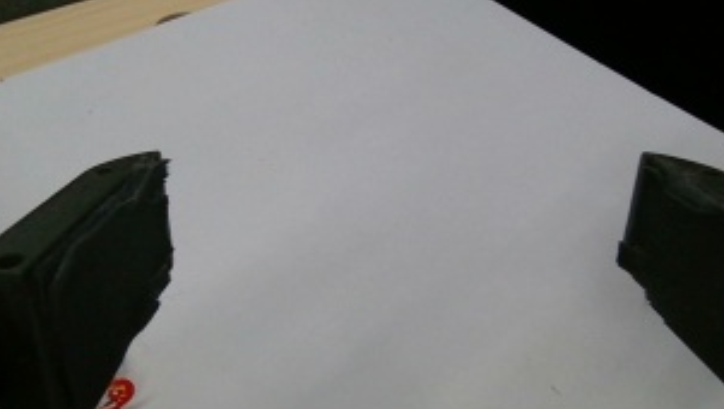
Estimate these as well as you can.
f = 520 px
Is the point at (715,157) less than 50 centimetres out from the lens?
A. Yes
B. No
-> A
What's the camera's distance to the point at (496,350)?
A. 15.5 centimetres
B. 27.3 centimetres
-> B
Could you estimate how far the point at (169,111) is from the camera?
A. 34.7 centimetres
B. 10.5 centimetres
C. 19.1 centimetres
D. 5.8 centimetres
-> A
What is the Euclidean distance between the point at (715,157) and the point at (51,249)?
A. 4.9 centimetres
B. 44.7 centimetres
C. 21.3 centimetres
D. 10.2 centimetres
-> B
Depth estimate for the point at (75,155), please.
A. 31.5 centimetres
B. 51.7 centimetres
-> A
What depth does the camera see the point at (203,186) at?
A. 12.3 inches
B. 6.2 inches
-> A
